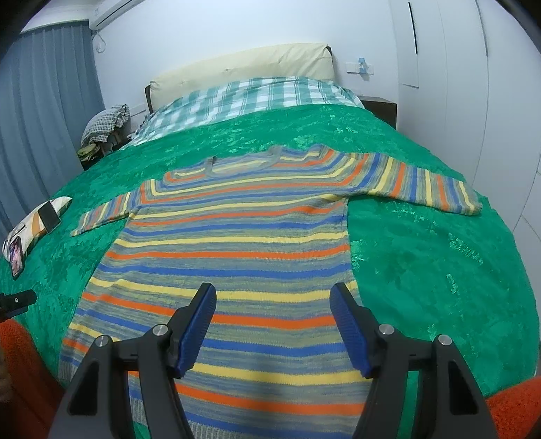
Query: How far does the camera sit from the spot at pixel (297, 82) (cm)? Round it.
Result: 136
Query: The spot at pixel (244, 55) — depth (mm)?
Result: 1383
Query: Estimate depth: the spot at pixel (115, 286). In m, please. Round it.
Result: 0.22
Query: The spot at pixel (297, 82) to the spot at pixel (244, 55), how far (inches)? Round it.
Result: 21
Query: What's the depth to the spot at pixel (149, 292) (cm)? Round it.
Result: 22
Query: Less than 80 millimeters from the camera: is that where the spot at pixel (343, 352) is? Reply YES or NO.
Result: NO
